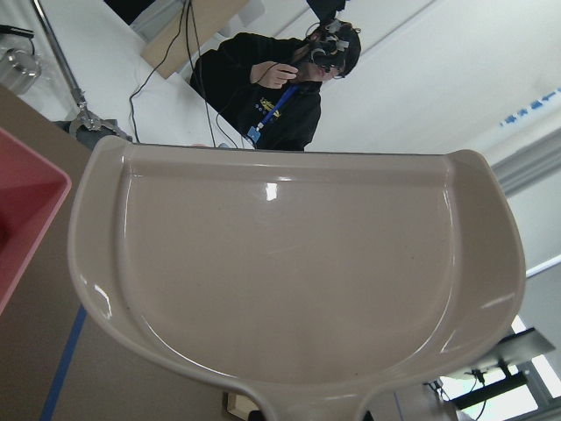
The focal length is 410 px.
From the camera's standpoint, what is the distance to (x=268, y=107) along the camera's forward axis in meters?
1.571

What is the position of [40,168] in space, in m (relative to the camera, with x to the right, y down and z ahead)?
(-0.230, -0.042, 0.390)

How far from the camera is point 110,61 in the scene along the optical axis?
95.6 cm

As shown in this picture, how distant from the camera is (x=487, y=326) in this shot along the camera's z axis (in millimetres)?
185

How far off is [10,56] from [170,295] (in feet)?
2.073

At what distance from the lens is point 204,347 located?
205 millimetres

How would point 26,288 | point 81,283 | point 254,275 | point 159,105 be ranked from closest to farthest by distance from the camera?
point 81,283 → point 254,275 → point 26,288 → point 159,105

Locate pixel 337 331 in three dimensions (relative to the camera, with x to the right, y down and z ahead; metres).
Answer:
(0.030, 0.063, 0.216)

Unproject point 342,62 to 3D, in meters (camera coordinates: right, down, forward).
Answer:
(0.179, -0.439, 1.193)

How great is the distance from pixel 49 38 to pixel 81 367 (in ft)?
2.083

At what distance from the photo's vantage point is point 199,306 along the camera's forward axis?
0.705 ft

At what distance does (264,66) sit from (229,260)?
48.15 inches

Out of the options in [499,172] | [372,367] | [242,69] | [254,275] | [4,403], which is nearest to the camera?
[372,367]

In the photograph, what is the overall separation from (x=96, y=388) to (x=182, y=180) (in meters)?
0.301

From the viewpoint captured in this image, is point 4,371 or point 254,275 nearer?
point 254,275

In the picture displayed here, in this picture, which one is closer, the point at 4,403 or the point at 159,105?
the point at 4,403

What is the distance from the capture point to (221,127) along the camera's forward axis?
129.8cm

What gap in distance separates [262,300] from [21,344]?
29.7 centimetres

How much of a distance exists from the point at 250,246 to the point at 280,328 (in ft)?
0.155

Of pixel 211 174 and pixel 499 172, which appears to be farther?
pixel 499 172

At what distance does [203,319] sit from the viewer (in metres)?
0.213

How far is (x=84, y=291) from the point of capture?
17.4cm

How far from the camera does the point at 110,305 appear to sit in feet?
0.614
